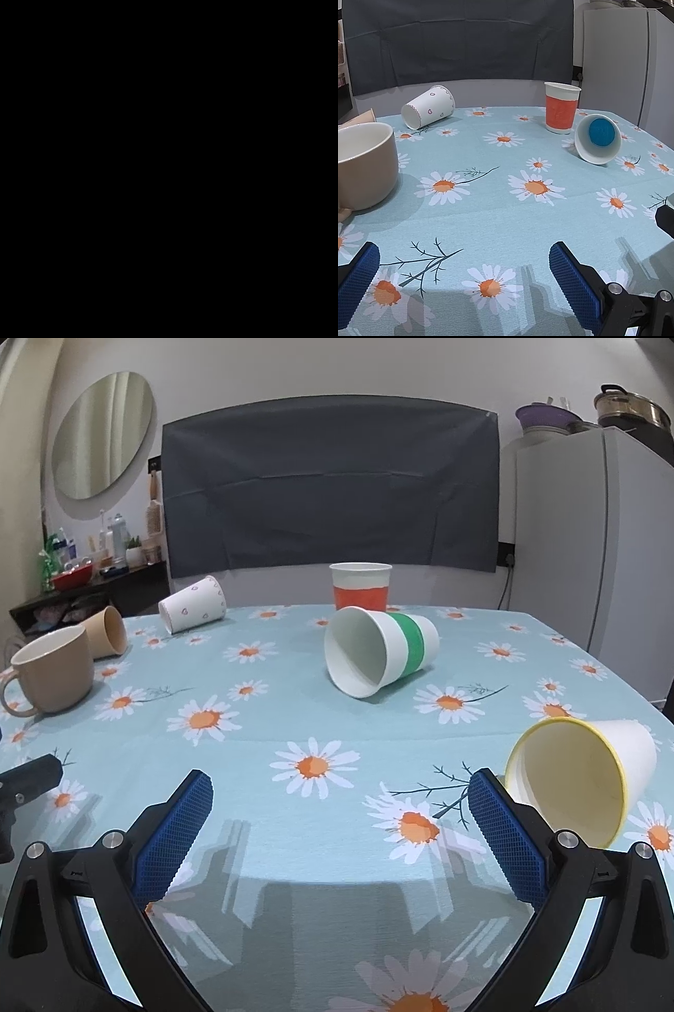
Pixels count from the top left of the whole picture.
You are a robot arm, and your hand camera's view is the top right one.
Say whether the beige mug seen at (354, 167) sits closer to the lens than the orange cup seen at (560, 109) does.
Yes
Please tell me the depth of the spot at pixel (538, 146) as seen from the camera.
33.9 cm
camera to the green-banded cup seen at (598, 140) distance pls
36.4 cm
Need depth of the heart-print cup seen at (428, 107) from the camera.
36.0 cm
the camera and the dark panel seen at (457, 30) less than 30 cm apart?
No
